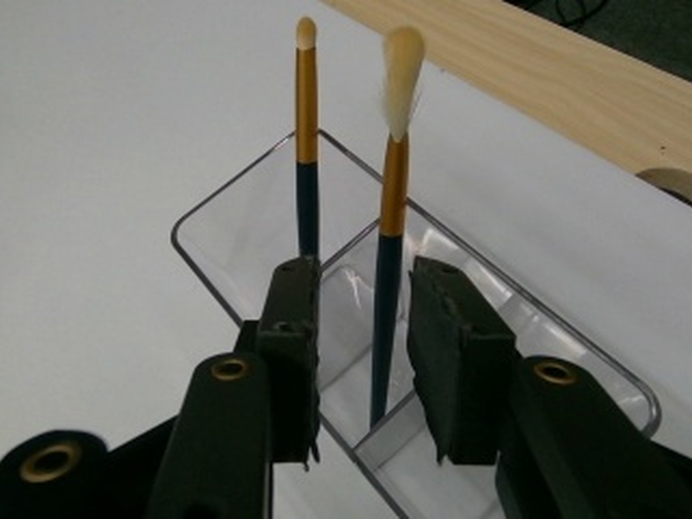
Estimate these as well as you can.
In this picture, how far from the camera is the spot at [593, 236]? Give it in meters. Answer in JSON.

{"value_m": 0.237}

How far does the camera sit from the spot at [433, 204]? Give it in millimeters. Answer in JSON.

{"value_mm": 258}

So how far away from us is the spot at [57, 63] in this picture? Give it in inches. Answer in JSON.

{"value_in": 14.4}

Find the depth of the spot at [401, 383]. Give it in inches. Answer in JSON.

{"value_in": 8.2}

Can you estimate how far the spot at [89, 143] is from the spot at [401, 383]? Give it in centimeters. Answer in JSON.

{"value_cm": 26.8}

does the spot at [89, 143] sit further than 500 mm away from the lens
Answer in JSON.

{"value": false}

